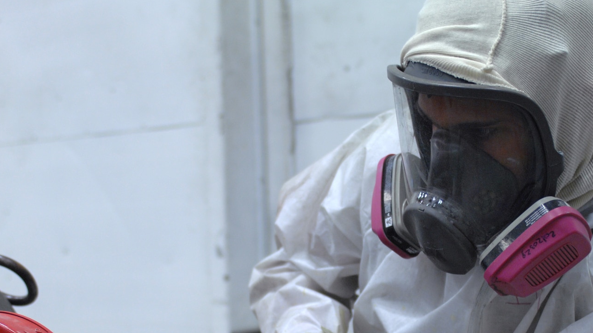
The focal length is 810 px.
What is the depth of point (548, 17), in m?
0.796
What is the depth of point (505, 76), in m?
0.784
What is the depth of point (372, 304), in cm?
101.0
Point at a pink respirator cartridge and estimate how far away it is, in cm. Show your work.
Position in the image: (536, 249)
Endpoints: (487, 283), (582, 215)
Size in pixels = sqrt((582 - 487)^2 + (283 - 215)^2) = 117 px
Physical size ≈ 11.3 cm
Depth = focal length * physical size / size in pixels = 810 * 11.3 / 117 = 78.2 cm
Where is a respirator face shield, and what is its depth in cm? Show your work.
Position in the image: (463, 171)
Endpoints: (456, 78), (493, 286)
Size in pixels = sqrt((493 - 456)^2 + (286 - 78)^2) = 211 px
Physical size ≈ 21.4 cm
Depth = focal length * physical size / size in pixels = 810 * 21.4 / 211 = 82.2 cm
